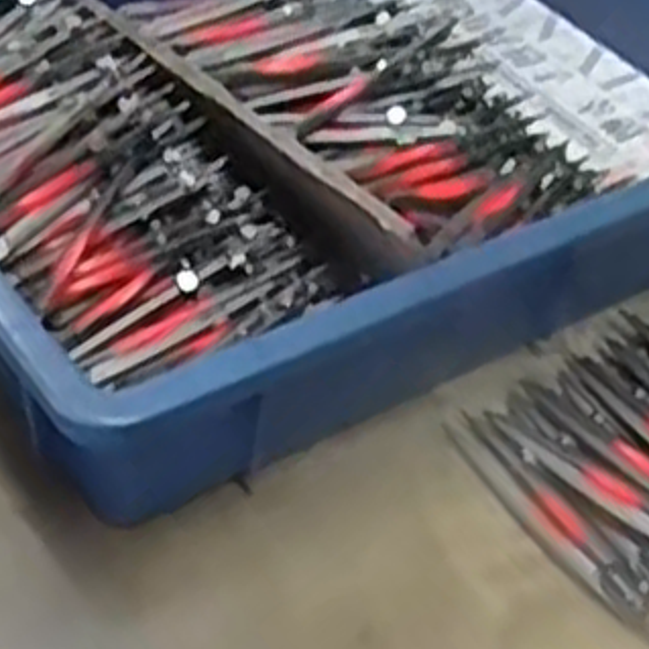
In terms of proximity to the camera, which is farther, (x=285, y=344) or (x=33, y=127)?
(x=33, y=127)

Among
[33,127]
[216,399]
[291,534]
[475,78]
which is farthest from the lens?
[475,78]

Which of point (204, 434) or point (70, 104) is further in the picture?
point (70, 104)

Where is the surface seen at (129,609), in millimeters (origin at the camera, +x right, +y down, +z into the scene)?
(-68, 99, 450)

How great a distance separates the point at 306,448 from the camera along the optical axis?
19.98 inches

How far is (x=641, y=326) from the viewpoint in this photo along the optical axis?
57.5 cm

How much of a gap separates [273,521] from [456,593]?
2.82 inches

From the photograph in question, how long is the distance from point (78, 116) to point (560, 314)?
0.22 metres

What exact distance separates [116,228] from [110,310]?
0.04 m

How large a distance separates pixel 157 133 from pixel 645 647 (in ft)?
0.93

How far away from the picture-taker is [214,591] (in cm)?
45.8

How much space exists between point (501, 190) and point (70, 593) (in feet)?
0.80

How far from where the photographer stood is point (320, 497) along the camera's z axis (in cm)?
49.6

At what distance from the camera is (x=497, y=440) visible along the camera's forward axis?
0.52 meters

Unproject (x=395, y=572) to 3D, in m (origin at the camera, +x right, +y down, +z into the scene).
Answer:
(0.026, 0.090, 0.473)

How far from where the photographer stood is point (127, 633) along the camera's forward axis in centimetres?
44.0

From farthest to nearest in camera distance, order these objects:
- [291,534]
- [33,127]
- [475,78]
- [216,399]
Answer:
[475,78]
[33,127]
[291,534]
[216,399]

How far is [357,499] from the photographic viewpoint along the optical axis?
0.50 meters

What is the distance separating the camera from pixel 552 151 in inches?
22.95

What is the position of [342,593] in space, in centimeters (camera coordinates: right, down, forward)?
(0.7, 9.5, 46.4)

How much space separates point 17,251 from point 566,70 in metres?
0.34

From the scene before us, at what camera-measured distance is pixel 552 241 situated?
502mm
